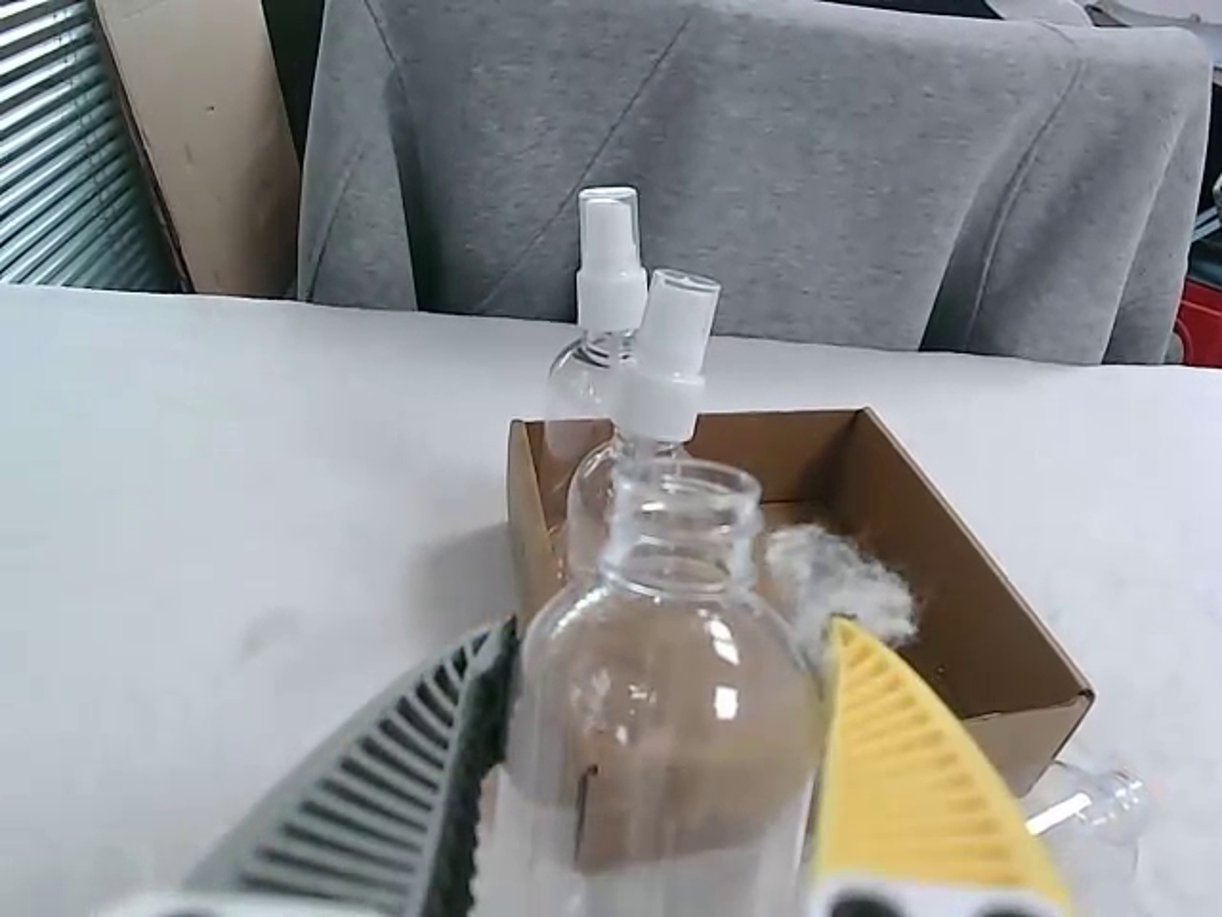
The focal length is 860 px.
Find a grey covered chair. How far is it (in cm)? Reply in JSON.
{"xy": [766, 172], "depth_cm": 44.4}
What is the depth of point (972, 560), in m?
0.294
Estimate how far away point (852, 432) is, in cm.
36.3
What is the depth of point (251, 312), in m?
0.480
